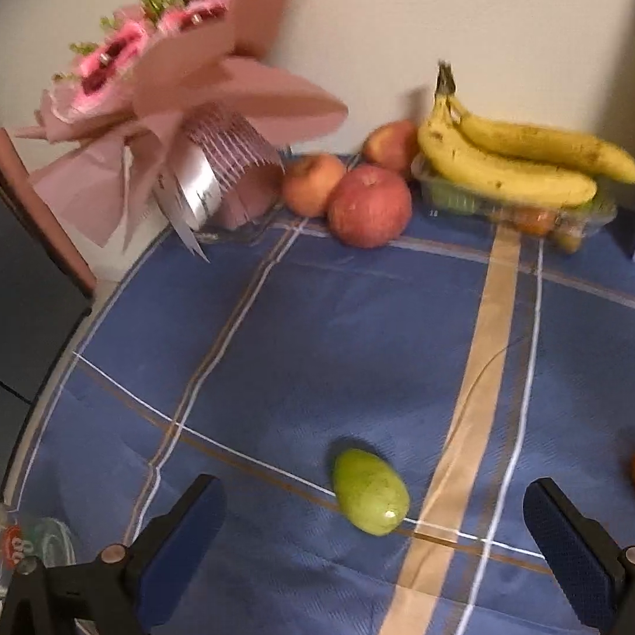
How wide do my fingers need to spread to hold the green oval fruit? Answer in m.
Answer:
0.053 metres
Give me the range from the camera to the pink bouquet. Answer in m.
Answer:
0.150 metres
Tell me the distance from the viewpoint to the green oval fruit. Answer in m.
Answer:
0.179 metres
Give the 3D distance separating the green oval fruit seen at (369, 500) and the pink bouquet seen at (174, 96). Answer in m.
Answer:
0.272 metres
